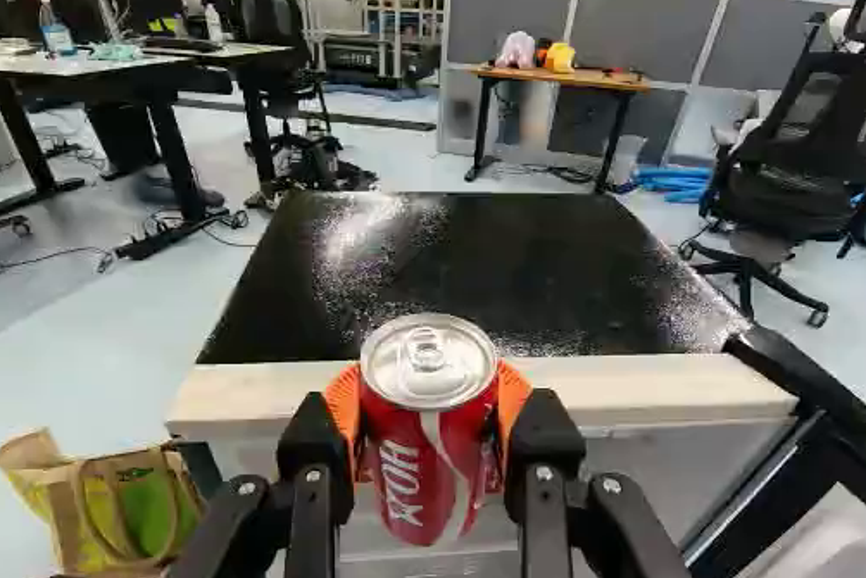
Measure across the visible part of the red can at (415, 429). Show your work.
Physical size: about 4.7 cm
Edges: (368, 429), (483, 429)
Size in pixels = 483 - 368 = 115 px
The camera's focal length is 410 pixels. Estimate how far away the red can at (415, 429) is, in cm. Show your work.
Depth = focal length * physical size / size in pixels = 410 * 4.7 / 115 = 16.8 cm
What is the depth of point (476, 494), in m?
0.193
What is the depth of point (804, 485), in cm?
29.4
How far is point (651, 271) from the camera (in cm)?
42.7
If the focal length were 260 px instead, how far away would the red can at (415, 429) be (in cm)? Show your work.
Depth = focal length * physical size / size in pixels = 260 * 4.7 / 115 = 10.6 cm
